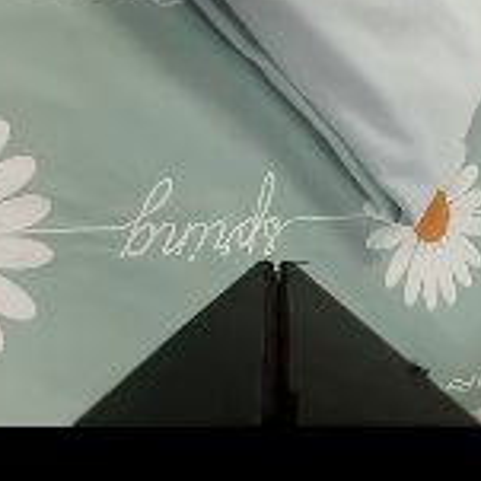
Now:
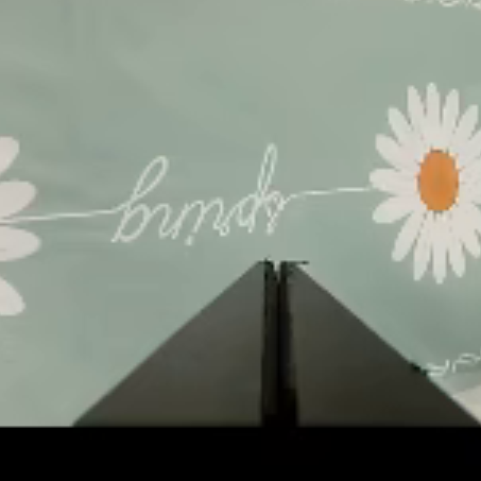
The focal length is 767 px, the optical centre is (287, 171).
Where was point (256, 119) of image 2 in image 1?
[255, 147]
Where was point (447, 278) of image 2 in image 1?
[438, 307]
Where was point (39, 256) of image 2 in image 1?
[52, 266]
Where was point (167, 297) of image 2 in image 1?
[169, 311]
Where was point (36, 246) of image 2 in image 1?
[49, 257]
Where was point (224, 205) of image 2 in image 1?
[226, 226]
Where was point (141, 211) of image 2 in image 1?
[148, 229]
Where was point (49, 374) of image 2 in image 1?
[58, 378]
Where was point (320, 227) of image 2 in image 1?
[315, 251]
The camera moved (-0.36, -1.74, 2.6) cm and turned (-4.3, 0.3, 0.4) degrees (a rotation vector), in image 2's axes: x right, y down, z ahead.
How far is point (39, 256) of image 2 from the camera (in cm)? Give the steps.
In image 1: (52, 266)
Lens distortion: small
With the camera's turn undone = (52, 266) rotated by (4.3, -0.3, -0.4) degrees = (50, 210)
Shift in y = 210 - 256 = -46 px
Pixels from centre = 210 - 171 = 39 px
Depth = (focal length * move down - pixels from centre * move ahead) / shift = (767 * (-1.74) - 39 * 2.6) / (-46) = (-1334.58 - 101.4) / (-46) = -1435.98 / (-46) = 31.2 cm
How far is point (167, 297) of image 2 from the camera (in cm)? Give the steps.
In image 1: (169, 311)
Lens distortion: small
With the camera's turn undone = (169, 311) rotated by (4.3, -0.3, -0.4) degrees = (167, 253)
Shift in y = 253 - 297 = -44 px
Pixels from centre = 253 - 171 = 82 px
Depth = (focal length * move down - pixels from centre * move ahead) / shift = (767 * (-1.74) - 82 * 2.6) / (-44) = (-1334.58 - 213.2) / (-44) = -1547.78 / (-44) = 35.2 cm
